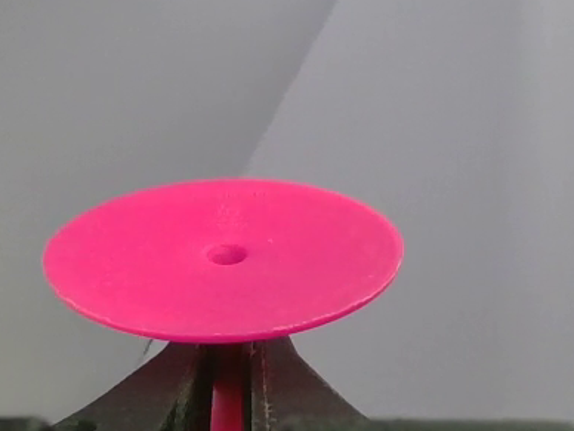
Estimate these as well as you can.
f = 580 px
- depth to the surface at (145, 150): 0.726 m
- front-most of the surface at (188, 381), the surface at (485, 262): the surface at (188, 381)
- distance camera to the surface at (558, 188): 0.660 m
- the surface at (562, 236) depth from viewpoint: 0.651 m
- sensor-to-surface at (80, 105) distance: 0.622 m
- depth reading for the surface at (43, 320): 0.748 m
